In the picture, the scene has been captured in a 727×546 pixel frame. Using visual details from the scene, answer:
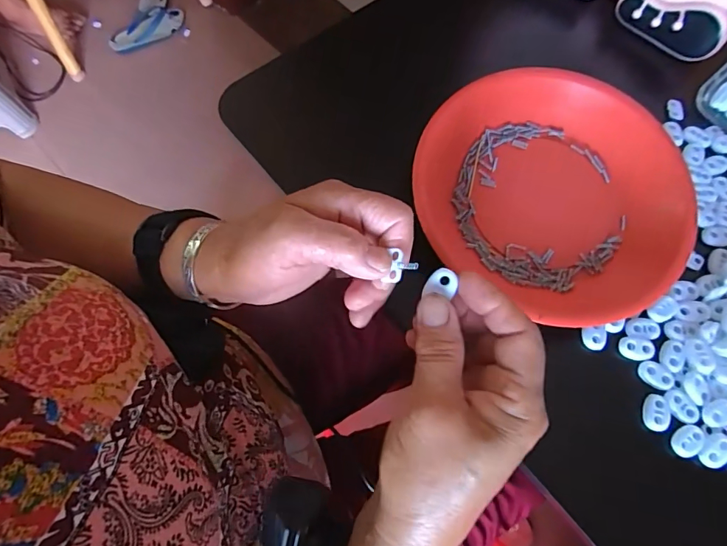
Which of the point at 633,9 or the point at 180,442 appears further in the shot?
the point at 633,9

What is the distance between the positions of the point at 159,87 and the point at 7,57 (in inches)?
16.16

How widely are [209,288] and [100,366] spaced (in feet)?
0.22

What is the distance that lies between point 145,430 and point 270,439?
4.23 inches

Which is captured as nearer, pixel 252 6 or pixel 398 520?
pixel 398 520

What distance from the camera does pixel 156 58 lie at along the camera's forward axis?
53.89 inches

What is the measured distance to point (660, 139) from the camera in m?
0.33

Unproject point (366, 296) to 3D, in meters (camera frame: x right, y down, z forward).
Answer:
(0.002, 0.013, 0.249)

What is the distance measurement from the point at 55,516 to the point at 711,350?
14.57 inches

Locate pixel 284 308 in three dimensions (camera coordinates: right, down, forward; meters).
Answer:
(-0.084, 0.038, 0.464)

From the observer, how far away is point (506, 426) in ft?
0.64

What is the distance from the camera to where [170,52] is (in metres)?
1.38

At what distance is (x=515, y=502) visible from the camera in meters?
0.42

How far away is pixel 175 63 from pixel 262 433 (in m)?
1.43

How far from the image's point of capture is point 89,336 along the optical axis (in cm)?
21.1

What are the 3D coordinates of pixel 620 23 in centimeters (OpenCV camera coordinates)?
(23.3, -22.6, 39.7)

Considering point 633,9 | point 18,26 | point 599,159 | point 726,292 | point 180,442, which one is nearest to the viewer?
point 180,442

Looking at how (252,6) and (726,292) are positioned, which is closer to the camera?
(726,292)

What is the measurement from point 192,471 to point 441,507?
0.12m

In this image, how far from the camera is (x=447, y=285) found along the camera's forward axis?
231 millimetres

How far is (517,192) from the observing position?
1.095ft

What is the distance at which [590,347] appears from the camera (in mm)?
297

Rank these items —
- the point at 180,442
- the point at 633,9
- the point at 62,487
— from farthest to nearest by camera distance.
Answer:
the point at 633,9 → the point at 180,442 → the point at 62,487
